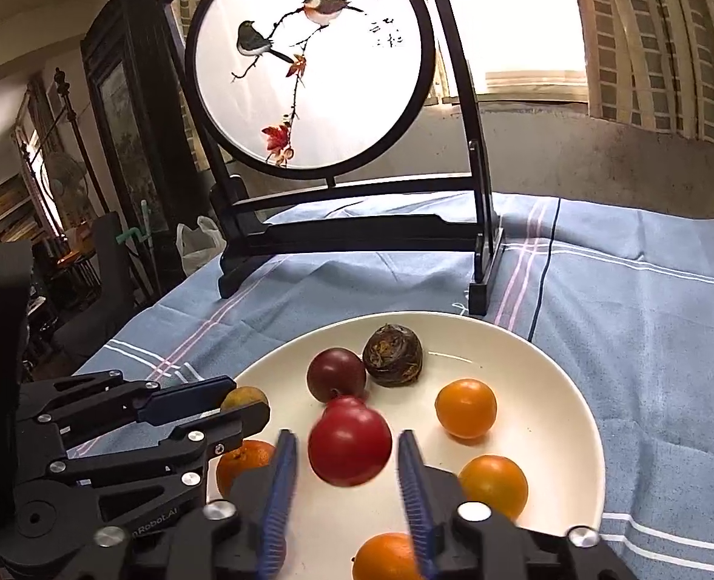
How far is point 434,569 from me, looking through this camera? 5.5 cm
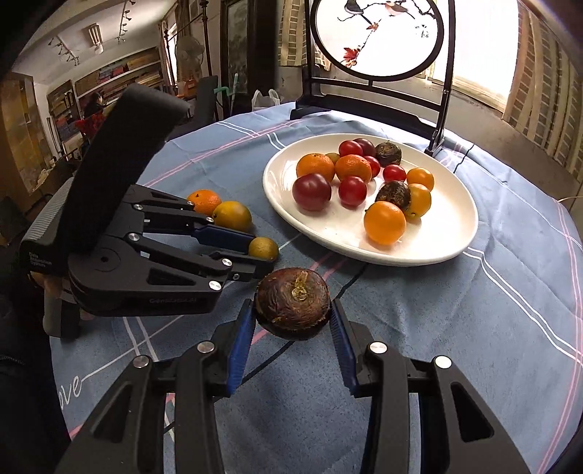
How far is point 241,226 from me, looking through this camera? 20.6 cm
